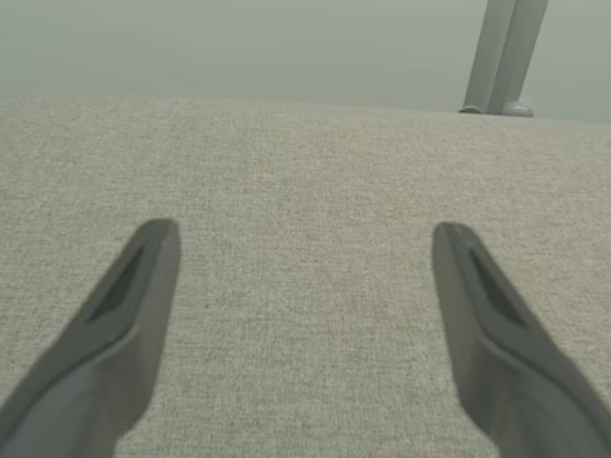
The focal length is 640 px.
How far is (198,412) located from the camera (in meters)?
0.203

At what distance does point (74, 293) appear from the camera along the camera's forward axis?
24.0 cm

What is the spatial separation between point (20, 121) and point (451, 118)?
275 millimetres

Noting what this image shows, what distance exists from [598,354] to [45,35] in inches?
25.08

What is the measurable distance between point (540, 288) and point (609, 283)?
0.104 feet

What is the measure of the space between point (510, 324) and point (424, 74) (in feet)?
2.215

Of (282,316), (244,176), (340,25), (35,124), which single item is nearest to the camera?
(282,316)

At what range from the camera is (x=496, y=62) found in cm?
72.3

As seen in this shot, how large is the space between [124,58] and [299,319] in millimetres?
543

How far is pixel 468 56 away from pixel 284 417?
1.979 ft

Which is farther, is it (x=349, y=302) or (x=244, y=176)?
(x=244, y=176)

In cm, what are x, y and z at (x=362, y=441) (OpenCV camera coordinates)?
(1.8, 6.7, 20.0)

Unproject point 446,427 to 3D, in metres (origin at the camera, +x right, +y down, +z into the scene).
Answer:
(0.045, 0.064, 0.207)

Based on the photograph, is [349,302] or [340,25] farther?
[340,25]

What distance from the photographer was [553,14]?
0.702 meters

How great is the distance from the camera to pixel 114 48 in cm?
68.3

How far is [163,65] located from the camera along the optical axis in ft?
2.290

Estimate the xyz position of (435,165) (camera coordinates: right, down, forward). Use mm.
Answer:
(71, -35, 346)

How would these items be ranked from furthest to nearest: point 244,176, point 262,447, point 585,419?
1. point 244,176
2. point 262,447
3. point 585,419

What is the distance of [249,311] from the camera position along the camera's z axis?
24.0 cm

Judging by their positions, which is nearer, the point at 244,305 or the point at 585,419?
the point at 585,419

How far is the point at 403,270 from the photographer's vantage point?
10.49 inches

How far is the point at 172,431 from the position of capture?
0.197m
